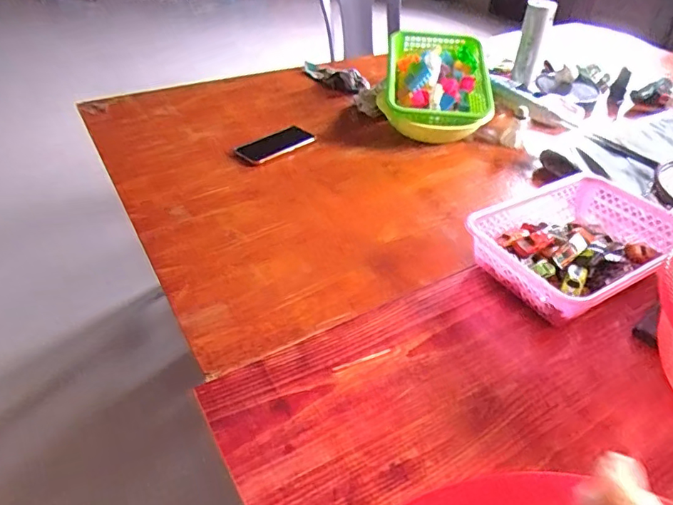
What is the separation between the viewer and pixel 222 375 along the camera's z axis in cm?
58.8

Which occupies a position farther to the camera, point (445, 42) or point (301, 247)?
point (445, 42)

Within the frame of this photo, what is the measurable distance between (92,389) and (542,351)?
3.540 ft

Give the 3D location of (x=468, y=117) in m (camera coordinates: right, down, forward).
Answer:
(0.277, -0.282, 1.016)

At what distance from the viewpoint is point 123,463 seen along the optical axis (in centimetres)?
109.0

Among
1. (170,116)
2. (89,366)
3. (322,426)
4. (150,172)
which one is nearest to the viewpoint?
(322,426)

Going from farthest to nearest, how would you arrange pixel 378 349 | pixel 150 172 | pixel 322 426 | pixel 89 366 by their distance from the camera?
pixel 89 366
pixel 150 172
pixel 378 349
pixel 322 426

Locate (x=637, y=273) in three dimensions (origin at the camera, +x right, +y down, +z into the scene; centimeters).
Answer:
(39.4, 2.7, 62.7)

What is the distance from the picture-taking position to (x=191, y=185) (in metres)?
0.90

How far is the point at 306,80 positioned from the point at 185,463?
989 millimetres

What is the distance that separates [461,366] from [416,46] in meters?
0.88

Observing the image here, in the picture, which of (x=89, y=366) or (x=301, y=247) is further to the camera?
(x=89, y=366)

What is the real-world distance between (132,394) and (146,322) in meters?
0.19

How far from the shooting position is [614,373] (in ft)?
1.95

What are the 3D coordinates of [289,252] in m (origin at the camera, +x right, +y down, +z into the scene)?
(-0.074, -0.001, 0.773)

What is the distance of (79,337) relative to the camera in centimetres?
133.6

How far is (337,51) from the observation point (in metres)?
2.32

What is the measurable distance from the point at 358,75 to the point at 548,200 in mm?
712

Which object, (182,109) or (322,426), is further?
(182,109)

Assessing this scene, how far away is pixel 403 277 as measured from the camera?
2.367 feet

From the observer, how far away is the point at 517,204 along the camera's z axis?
0.76 meters

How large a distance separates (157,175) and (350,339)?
524mm

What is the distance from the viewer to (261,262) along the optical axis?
2.461 feet
